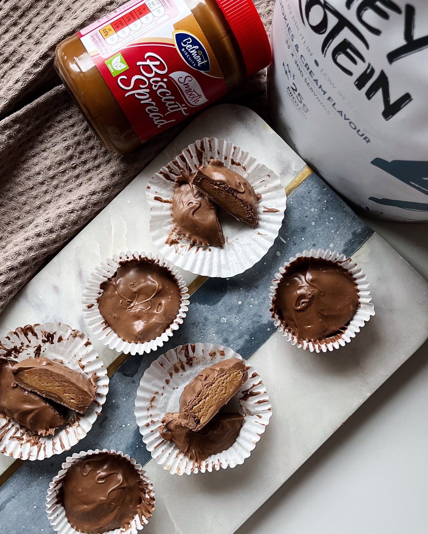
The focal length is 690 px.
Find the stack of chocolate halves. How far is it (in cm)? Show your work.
Pixel: (205, 412)
Edge pixels: (185, 454), (236, 357)
Span in the image = √((236 - 185)² + (454 - 357)²) = 110 px
True span ≈ 7.5 cm
Distance = focal length · true span / span in the image = 690 · 7.5 / 110 = 47.0 cm
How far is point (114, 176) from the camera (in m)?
0.52
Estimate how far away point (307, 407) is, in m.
0.51
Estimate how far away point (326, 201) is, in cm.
51.1
